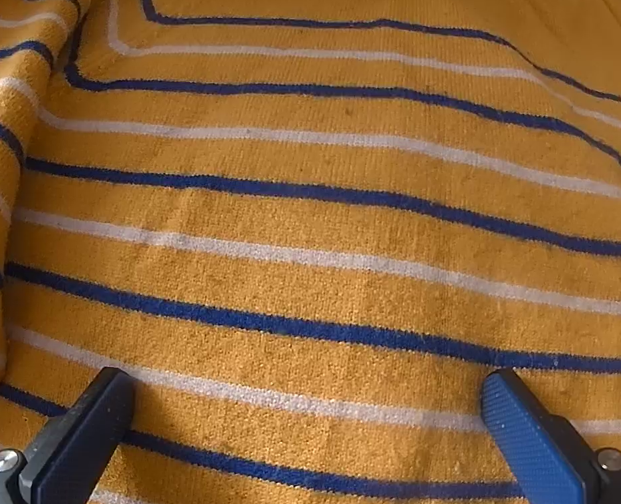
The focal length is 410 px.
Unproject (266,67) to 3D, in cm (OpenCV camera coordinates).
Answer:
(-1.6, -6.9, 14.3)

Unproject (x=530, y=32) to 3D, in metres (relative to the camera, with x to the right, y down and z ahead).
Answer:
(0.098, -0.098, 0.145)

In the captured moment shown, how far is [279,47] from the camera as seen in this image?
0.478 ft

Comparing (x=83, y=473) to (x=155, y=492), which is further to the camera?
(x=155, y=492)

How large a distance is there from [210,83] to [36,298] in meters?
0.100

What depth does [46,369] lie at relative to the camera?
107mm

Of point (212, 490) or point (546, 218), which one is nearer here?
point (212, 490)

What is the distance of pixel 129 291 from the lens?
0.116 m

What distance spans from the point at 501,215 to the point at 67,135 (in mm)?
162

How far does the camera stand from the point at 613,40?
0.487ft

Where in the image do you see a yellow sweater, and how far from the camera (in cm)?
(313, 204), 12.1 cm

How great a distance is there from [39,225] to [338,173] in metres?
0.108

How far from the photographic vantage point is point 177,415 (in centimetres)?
10.1

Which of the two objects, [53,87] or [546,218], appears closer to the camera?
[546,218]

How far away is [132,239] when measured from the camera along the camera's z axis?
122mm

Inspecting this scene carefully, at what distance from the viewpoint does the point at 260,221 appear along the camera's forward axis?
12.0 cm

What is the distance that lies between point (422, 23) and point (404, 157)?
2.82 inches

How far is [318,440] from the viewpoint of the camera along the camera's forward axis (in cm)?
9.7
